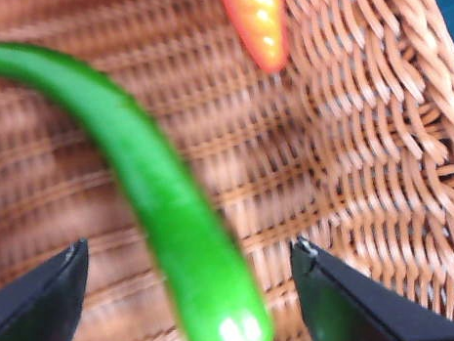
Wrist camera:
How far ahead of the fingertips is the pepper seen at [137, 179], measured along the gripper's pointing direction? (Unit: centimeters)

Roughly 3.8 cm ahead of the tips.

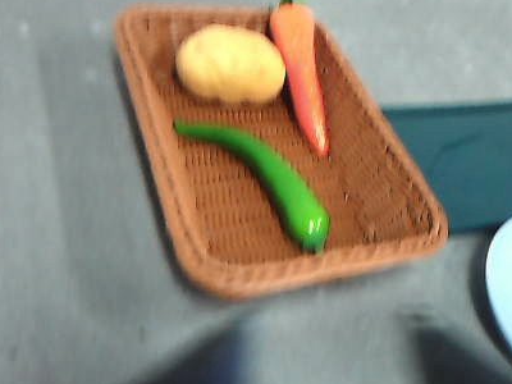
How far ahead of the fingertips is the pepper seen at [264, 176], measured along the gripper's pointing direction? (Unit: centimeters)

Roughly 32.2 cm ahead of the tips.

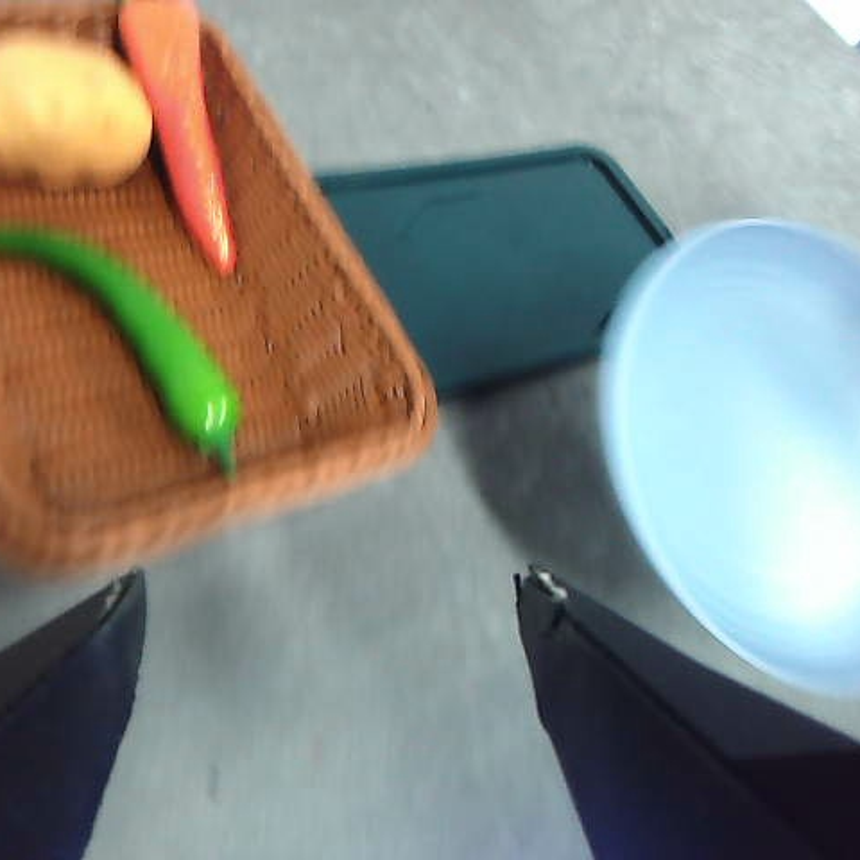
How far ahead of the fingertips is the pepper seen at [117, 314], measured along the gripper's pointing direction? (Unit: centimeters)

Roughly 25.7 cm ahead of the tips.

